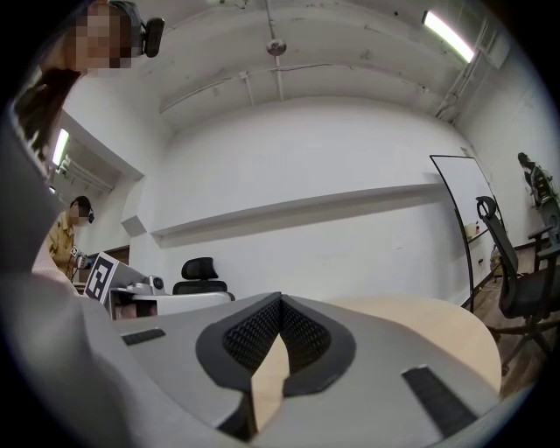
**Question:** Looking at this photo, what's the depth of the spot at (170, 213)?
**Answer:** The depth is 40.6 in.

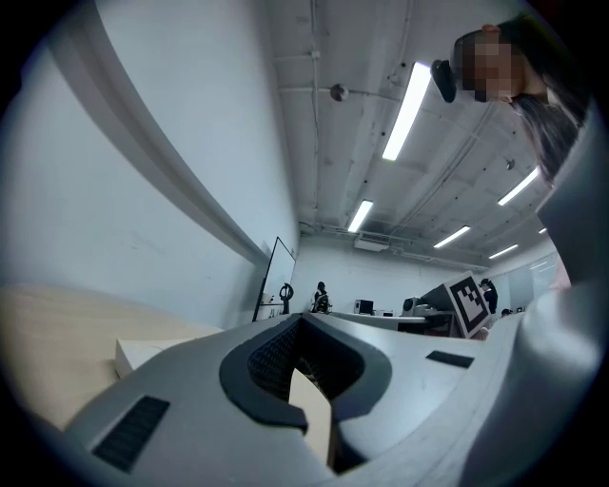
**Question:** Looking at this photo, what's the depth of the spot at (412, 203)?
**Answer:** The depth is 113.0 in.

